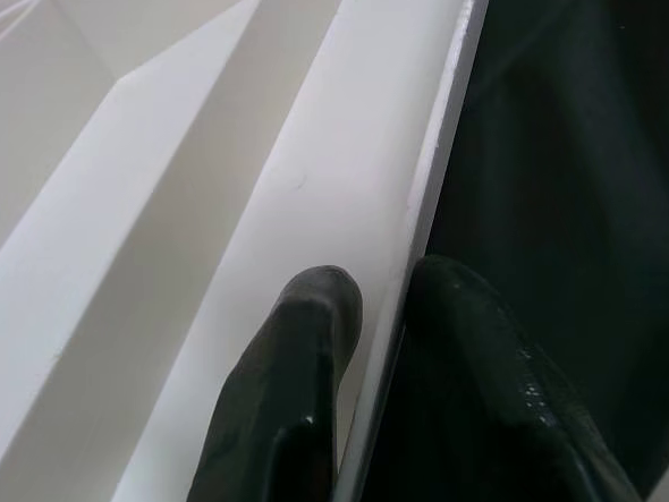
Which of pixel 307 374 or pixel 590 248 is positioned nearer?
pixel 307 374

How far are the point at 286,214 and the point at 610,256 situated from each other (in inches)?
3.69

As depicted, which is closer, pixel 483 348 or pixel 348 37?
pixel 483 348

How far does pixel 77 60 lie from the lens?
183mm

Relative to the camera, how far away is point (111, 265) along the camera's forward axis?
0.124m

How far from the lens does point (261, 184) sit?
157mm

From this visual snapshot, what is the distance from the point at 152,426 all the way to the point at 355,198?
88 mm

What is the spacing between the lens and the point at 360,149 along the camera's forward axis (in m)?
0.159

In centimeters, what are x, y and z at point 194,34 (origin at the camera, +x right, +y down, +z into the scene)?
(-5.8, -9.0, 19.1)

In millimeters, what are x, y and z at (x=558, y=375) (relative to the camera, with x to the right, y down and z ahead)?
(30, 17, 62)

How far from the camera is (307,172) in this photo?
0.161 metres

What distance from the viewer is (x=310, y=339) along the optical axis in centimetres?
6.6

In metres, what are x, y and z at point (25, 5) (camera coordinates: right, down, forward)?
(-0.118, -0.094, 0.175)

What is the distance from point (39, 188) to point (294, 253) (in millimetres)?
116

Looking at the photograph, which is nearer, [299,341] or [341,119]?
[299,341]

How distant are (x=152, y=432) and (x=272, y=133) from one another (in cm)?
10.3

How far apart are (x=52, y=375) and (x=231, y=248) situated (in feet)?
0.192

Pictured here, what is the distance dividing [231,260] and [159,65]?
102 mm

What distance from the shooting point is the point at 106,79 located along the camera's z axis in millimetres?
193

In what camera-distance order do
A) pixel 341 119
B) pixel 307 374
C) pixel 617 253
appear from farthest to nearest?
pixel 341 119 → pixel 617 253 → pixel 307 374

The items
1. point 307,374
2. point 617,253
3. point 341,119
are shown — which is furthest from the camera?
point 341,119

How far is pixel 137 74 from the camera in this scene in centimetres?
19.4

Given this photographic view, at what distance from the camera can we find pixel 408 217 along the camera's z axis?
9.3 cm
